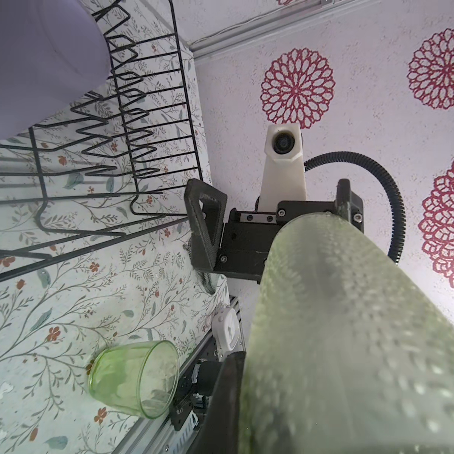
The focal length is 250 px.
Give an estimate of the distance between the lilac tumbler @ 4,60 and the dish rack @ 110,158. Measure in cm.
Approximately 23.4 cm.
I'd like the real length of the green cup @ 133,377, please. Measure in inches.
Looks like 4.4 in.
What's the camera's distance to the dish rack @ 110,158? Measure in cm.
I'd say 40.4 cm.
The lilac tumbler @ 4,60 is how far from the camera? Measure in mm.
About 175 mm from the camera.
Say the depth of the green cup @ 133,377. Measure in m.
0.299 m.
